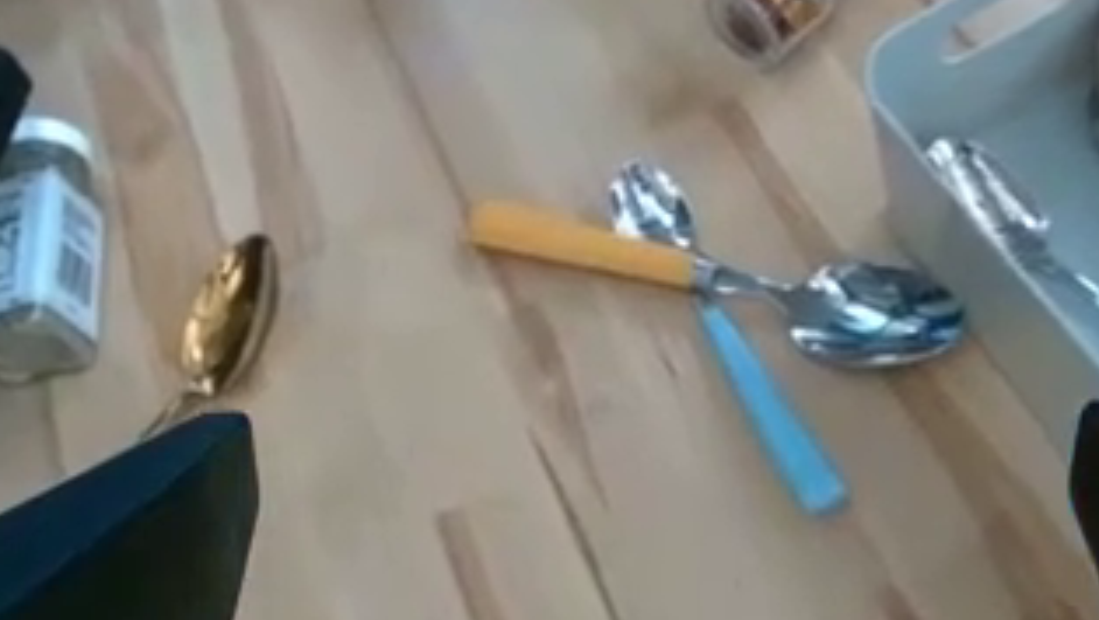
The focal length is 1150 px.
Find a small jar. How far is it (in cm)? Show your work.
Pixel: (26, 253)
Opposite edges: (21, 384), (32, 118)
Size in pixels = sqrt((32 - 21)**2 + (384 - 118)**2) = 266 px
True size ~ 11.4 cm
Depth = focal length * true size / size in pixels = 1150 * 11.4 / 266 = 49.3 cm
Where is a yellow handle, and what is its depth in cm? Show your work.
Pixel: (516, 229)
Opposite edges: (469, 220), (695, 265)
Size in pixels = sqrt((695 - 469)**2 + (265 - 220)**2) = 230 px
True size ~ 9.3 cm
Depth = focal length * true size / size in pixels = 1150 * 9.3 / 230 = 46.5 cm
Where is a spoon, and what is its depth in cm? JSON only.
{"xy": [649, 208], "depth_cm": 43.5}
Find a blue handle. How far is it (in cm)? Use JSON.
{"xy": [796, 457], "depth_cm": 37.7}
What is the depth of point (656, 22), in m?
0.500
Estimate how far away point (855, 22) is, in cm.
47.6
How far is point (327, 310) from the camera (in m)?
0.459
